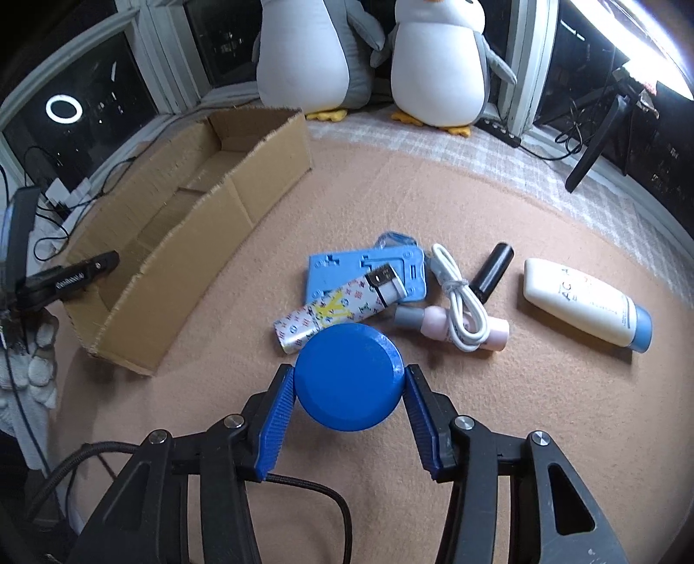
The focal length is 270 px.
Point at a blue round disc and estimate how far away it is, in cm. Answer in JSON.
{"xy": [348, 372], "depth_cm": 11.1}
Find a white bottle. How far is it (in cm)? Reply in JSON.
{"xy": [567, 300], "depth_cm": 14.0}
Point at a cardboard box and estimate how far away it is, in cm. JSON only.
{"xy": [198, 191], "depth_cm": 24.8}
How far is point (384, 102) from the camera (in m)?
0.328
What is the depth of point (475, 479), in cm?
5.0
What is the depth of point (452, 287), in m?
0.150
